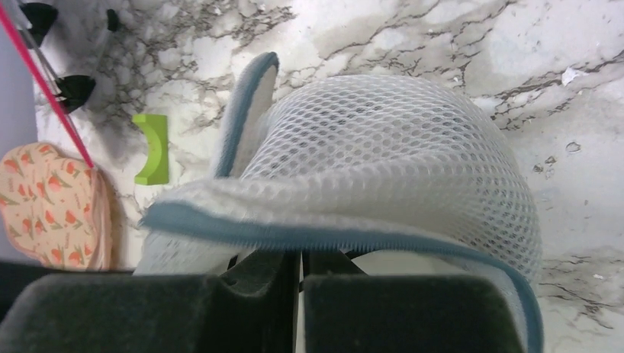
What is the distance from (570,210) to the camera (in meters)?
0.173

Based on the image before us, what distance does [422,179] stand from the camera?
0.104 metres

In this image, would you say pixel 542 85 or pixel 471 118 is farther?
pixel 542 85

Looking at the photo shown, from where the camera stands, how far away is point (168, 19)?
345mm

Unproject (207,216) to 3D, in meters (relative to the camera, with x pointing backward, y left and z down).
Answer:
(-0.090, 0.028, 0.011)

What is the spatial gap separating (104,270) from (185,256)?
0.387 m

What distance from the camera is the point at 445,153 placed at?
11.0cm

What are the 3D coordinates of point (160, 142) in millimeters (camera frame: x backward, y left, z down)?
(-356, 163, -36)

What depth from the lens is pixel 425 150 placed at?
0.110m

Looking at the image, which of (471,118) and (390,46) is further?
(390,46)

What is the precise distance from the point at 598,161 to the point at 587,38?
0.062 metres

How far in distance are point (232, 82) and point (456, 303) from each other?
300 mm

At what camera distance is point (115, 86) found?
41.4cm

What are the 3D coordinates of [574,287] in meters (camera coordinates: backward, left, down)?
(-0.174, -0.142, 0.060)

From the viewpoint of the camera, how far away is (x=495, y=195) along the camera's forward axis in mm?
116

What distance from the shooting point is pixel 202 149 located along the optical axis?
332mm

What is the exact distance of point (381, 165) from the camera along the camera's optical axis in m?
0.104

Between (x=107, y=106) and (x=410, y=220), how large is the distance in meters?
0.450

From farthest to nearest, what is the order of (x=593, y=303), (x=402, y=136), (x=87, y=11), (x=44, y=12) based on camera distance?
(x=44, y=12) → (x=87, y=11) → (x=593, y=303) → (x=402, y=136)

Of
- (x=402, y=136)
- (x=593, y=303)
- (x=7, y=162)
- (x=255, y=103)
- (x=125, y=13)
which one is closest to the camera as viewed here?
(x=402, y=136)

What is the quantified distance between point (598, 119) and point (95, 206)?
0.488 meters

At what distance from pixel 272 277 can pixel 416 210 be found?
54 millimetres

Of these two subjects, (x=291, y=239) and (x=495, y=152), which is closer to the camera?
(x=291, y=239)
